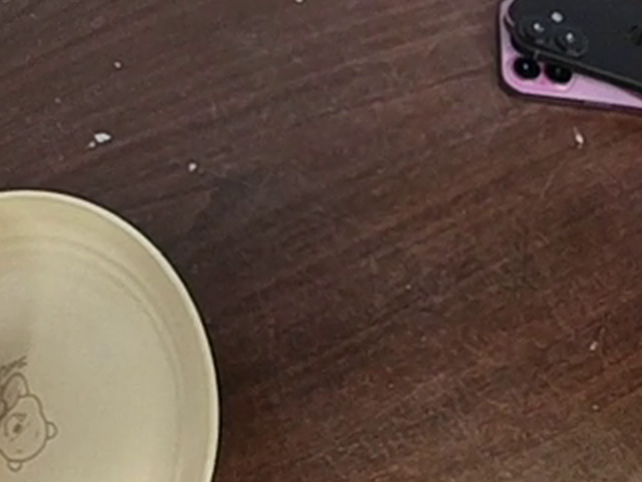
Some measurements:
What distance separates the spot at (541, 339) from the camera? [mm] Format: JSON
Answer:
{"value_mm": 290}
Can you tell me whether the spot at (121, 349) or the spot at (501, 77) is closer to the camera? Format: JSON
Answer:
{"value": "spot at (121, 349)"}
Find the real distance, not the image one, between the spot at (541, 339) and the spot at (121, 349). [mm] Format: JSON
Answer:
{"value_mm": 188}
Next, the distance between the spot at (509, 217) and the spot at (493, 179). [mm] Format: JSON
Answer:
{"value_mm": 22}
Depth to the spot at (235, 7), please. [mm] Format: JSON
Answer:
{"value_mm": 375}
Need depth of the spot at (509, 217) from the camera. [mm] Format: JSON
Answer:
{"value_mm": 315}
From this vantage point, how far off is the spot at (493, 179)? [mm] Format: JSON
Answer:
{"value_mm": 324}
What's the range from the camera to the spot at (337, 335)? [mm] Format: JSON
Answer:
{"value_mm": 295}
